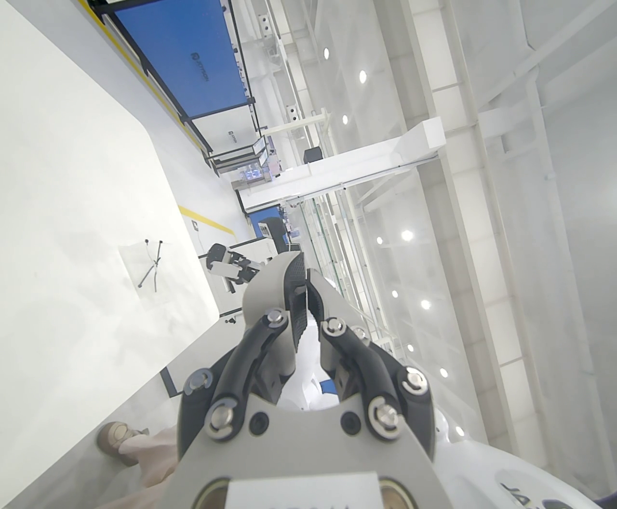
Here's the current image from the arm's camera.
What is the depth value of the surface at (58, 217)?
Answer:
Looking through the camera, the surface at (58, 217) is about 0.27 meters away.
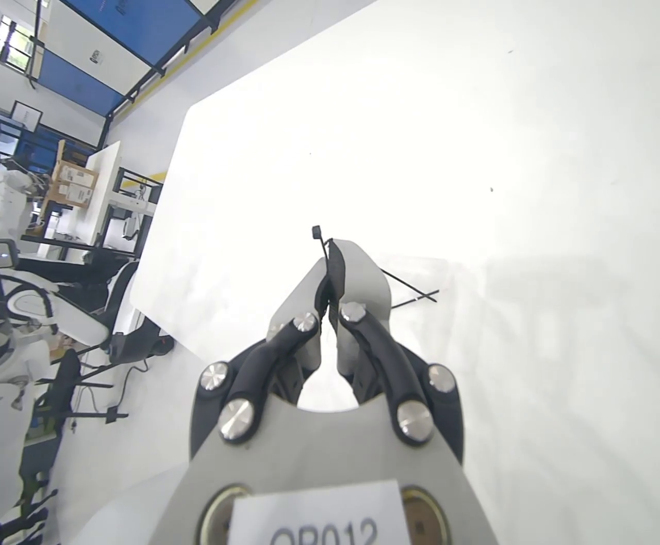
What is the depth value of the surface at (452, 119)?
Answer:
Looking through the camera, the surface at (452, 119) is about 0.24 meters away.
